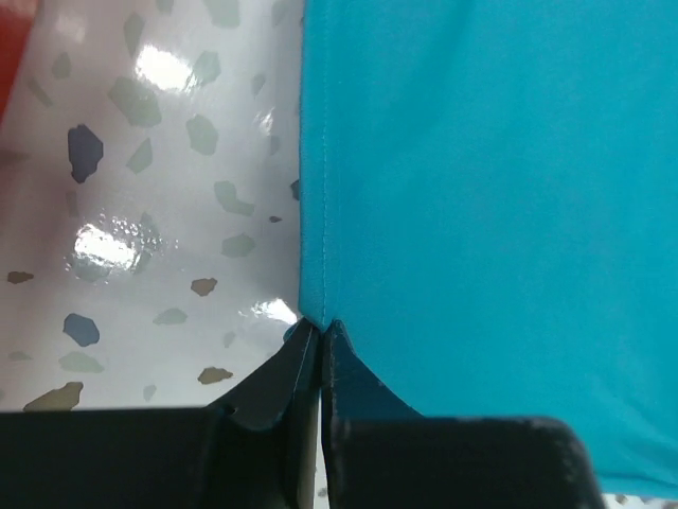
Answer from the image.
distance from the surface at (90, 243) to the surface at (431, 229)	0.15 meters
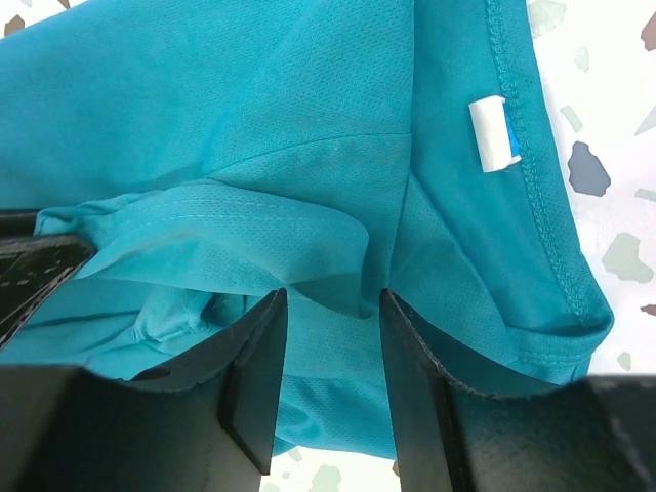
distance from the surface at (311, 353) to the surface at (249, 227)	0.06 meters
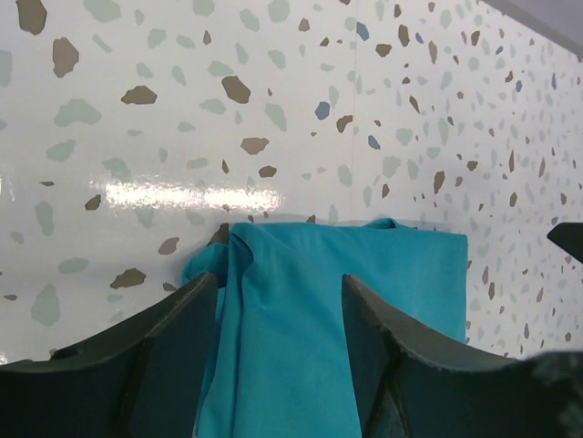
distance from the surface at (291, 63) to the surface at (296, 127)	0.05 meters
